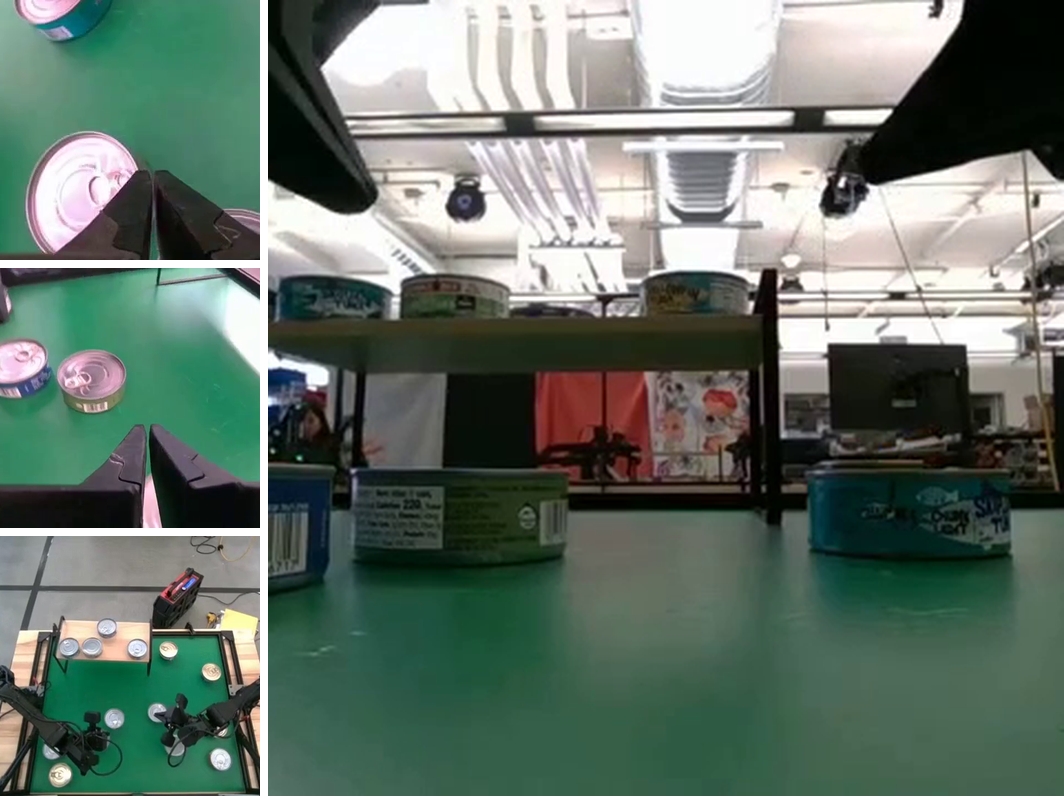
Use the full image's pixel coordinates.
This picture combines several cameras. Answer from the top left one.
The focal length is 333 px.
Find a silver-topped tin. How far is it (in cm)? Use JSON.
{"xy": [73, 189], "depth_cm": 21.8}
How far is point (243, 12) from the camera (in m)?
0.235
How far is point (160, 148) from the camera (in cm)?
23.3
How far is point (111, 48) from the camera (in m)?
0.276
